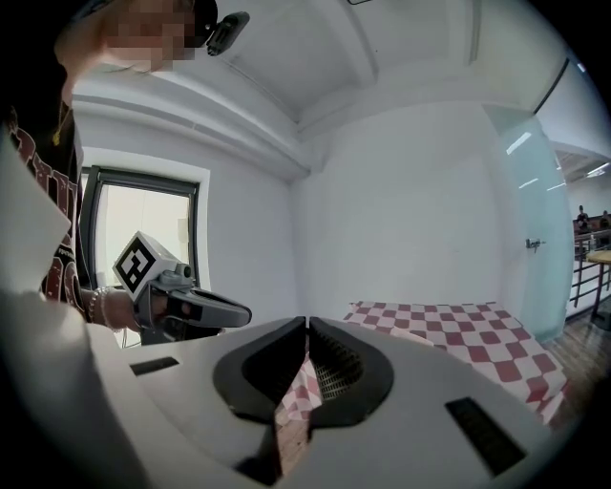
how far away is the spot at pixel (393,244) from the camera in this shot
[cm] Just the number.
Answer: 118
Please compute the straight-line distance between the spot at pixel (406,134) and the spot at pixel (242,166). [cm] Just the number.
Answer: 165
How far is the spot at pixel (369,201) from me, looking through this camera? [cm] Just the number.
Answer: 129
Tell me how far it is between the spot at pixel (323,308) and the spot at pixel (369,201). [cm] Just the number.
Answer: 125
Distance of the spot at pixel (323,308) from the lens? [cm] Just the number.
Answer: 157
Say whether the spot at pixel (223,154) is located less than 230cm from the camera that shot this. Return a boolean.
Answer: True
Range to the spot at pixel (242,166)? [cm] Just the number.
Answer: 123
